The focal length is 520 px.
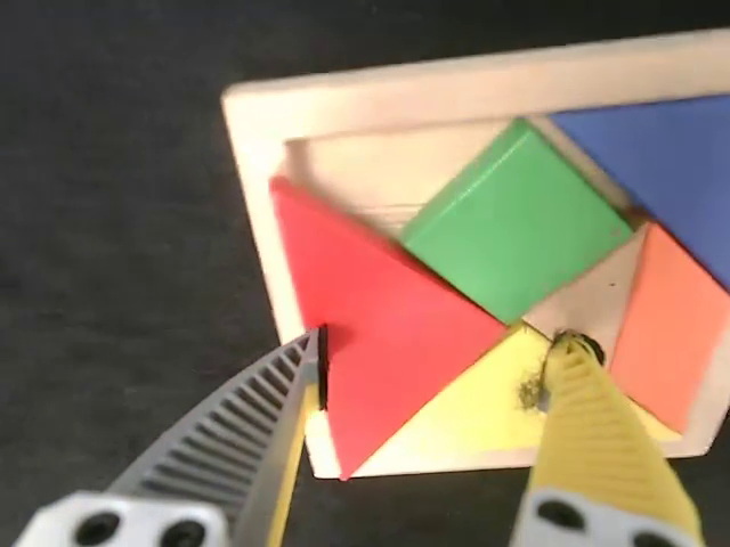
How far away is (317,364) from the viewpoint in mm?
114

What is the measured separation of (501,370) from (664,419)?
51 millimetres

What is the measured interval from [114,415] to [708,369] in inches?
6.53

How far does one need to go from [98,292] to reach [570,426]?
0.117m

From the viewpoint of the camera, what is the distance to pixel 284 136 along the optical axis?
0.346 ft

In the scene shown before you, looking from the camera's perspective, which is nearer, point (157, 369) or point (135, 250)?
point (135, 250)

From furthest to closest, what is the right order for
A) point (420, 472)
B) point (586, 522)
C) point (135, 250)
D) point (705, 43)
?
point (420, 472) → point (135, 250) → point (705, 43) → point (586, 522)

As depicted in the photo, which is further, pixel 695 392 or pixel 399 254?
pixel 695 392

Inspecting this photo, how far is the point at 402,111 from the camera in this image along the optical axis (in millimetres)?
102

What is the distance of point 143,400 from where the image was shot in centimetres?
15.5

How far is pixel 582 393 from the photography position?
106 mm

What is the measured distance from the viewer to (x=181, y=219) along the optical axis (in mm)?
124

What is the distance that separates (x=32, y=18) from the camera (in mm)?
99

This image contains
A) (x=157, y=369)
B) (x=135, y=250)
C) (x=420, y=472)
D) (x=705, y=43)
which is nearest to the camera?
(x=705, y=43)

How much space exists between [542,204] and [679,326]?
0.052 meters

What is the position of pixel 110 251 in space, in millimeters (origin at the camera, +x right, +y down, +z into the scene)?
(-60, -4, 130)

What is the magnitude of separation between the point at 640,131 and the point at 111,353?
14.1 centimetres

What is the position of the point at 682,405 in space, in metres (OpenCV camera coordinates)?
(0.089, 0.037, 0.140)

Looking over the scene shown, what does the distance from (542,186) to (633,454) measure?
51 millimetres

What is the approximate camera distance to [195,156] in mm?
114

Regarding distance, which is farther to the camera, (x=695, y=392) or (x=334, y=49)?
(x=695, y=392)

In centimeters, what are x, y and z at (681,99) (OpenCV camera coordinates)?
(6.1, -3.1, 9.7)

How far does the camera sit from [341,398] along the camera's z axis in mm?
139
